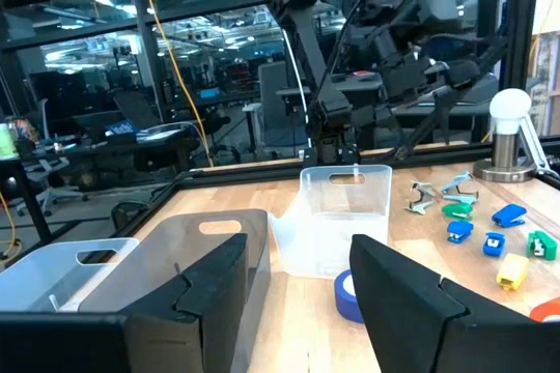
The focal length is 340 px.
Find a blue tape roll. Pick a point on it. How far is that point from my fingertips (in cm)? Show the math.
Where the fingertips would meet: at (298, 248), depth ≈ 11.0 cm
Blue tape roll: at (343, 288), depth ≈ 36.2 cm
Ahead = object depth - fingertip depth = 36.2 - 11.0 = 25.2 cm
Right of the fingertips ≈ 7.2 cm
Down from the fingertips ≈ 8.8 cm
Straight-line distance = √(ahead² + right² + down²) = √(25.2² + 7.2² + 8.8²) = 27.6 cm
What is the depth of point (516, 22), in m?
0.628
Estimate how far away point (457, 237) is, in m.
0.448
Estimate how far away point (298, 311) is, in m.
0.373
